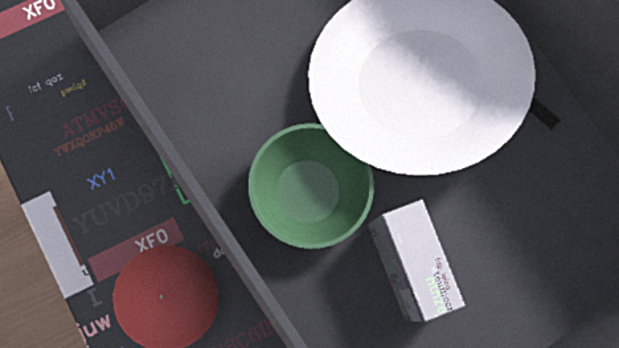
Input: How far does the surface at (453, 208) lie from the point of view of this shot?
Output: ~0.711 meters.
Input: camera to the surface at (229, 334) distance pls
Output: ~0.688 meters.
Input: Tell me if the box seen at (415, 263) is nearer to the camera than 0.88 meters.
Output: Yes.
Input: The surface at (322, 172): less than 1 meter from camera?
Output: Yes.
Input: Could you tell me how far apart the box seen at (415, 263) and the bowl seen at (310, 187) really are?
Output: ~0.113 meters.
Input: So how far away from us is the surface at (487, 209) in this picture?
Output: ~0.713 meters.
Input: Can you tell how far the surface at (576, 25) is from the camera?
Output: ~0.664 meters.
